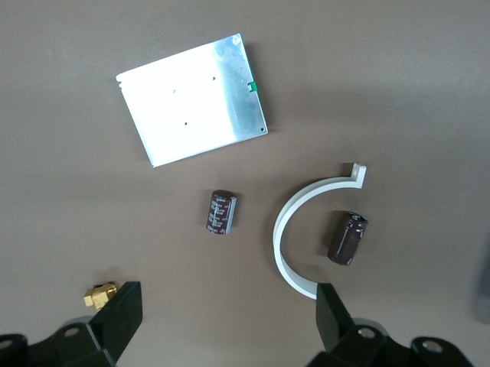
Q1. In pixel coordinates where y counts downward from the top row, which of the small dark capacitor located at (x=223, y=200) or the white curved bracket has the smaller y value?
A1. The small dark capacitor.

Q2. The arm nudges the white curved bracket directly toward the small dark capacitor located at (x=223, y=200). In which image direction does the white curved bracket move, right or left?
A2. Left.

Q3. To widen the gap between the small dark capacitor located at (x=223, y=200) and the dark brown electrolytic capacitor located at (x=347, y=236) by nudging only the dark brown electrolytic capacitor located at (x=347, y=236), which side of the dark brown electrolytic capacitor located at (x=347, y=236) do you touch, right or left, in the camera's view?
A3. Left.

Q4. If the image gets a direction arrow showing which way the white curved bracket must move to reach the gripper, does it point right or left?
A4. Left.

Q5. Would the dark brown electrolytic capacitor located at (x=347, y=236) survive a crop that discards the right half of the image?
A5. No.

